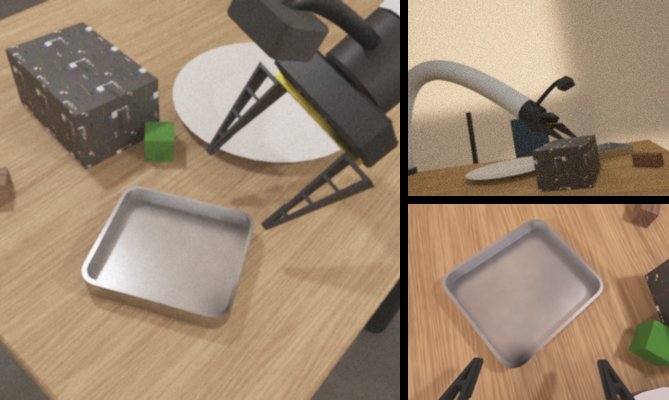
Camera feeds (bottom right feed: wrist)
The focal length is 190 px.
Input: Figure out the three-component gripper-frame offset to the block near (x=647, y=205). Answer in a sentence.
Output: Getting the fingertips onto the block near (x=647, y=205) requires moving 124mm to the right, 83mm up and 159mm forward.
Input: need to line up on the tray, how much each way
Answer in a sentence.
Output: The lateral and vertical move bringing the gripper in line with the tray is 21mm to the left and 13mm up.
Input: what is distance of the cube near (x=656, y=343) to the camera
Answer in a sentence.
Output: Measured from the camera, the cube near (x=656, y=343) is 166mm away.
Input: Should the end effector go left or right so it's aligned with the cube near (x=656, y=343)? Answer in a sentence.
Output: To grasp the cube near (x=656, y=343), the jaws have to slide right.
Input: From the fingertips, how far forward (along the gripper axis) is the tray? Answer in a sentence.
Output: The tray lies ahead of the gripper tips, along the gripper axis, by 74mm.
